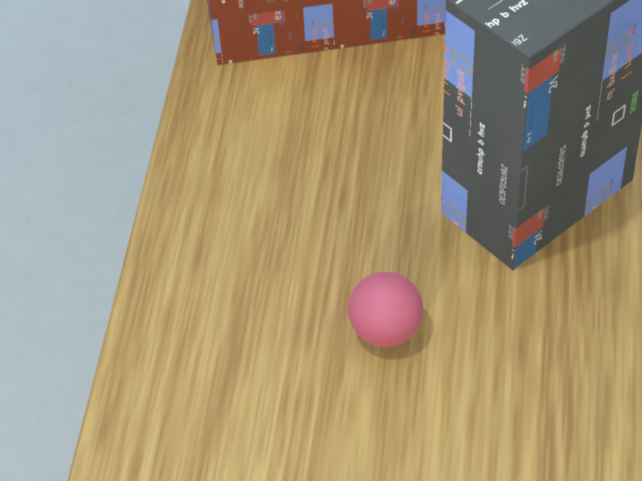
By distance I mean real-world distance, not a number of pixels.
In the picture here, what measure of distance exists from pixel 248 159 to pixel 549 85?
0.22 meters

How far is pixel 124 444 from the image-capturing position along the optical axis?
0.83 meters

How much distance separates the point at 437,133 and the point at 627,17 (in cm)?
18.0

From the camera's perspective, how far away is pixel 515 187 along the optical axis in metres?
0.84

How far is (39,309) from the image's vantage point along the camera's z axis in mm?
1731

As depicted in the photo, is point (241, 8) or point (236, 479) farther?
point (241, 8)

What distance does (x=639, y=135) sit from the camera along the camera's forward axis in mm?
898

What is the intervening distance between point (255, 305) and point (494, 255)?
0.445 feet

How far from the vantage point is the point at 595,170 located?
2.905 ft

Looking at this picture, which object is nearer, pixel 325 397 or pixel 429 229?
pixel 325 397

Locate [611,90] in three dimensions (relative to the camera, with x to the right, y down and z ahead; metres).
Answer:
(0.152, -0.079, 0.842)

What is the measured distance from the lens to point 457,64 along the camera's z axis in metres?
0.82

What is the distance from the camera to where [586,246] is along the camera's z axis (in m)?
0.90

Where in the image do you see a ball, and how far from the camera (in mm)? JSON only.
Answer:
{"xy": [385, 309], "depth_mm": 832}

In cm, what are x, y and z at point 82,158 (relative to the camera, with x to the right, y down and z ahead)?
(-27.6, -9.5, 186.9)

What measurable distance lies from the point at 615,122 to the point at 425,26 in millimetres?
178

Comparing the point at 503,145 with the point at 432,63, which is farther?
the point at 432,63

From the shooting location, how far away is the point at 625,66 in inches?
32.94
